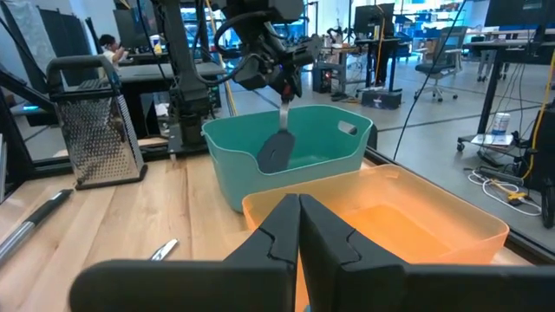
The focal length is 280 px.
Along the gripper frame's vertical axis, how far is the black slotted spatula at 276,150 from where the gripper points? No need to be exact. 4 inches down.
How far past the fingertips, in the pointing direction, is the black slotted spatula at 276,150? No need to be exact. About 15 inches.
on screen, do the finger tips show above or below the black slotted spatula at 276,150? Below.
